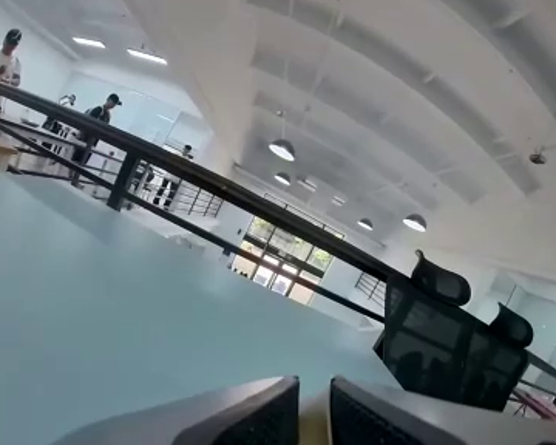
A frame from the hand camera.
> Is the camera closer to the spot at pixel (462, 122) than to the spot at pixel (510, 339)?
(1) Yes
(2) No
(2)
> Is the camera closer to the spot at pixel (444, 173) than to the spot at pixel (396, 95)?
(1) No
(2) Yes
(1)
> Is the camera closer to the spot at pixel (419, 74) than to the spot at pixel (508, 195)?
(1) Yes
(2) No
(1)
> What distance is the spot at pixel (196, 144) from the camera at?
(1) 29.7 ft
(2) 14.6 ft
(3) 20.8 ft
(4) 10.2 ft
(3)
